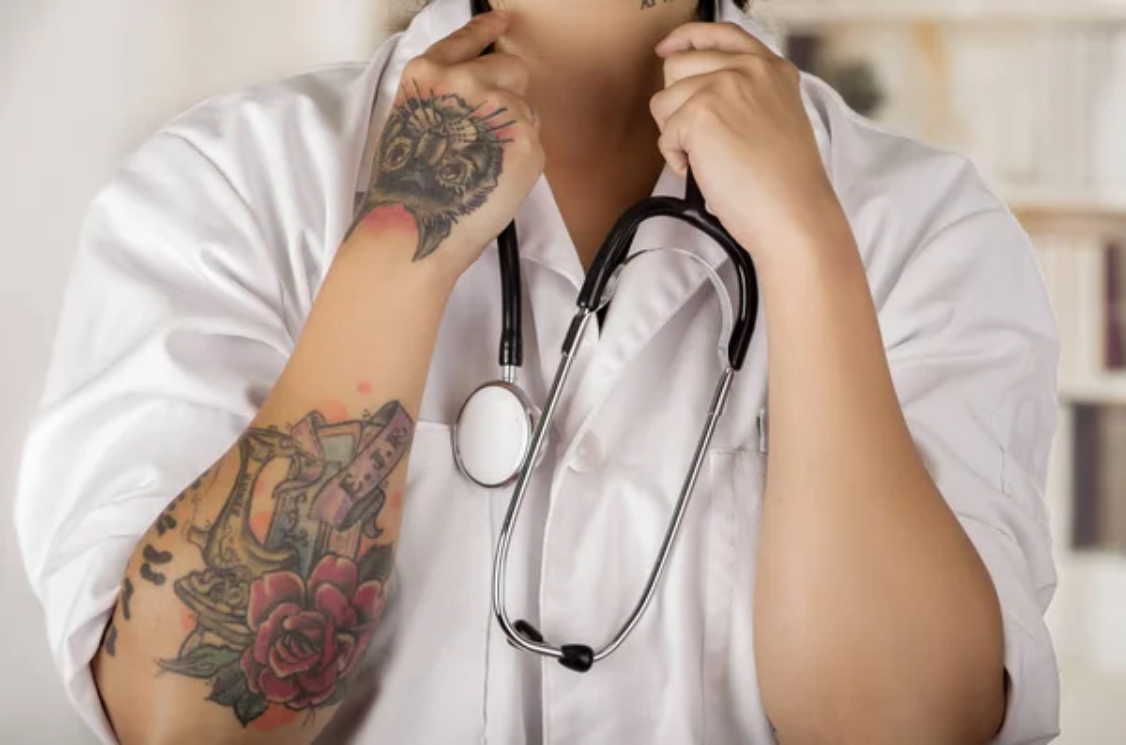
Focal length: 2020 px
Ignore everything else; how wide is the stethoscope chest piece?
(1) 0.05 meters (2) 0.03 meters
1
